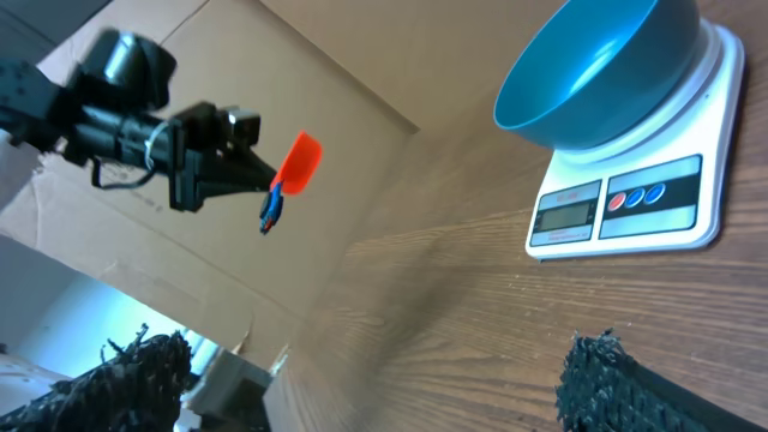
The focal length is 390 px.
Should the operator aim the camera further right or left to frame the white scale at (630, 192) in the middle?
right

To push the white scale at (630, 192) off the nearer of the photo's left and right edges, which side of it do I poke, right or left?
left

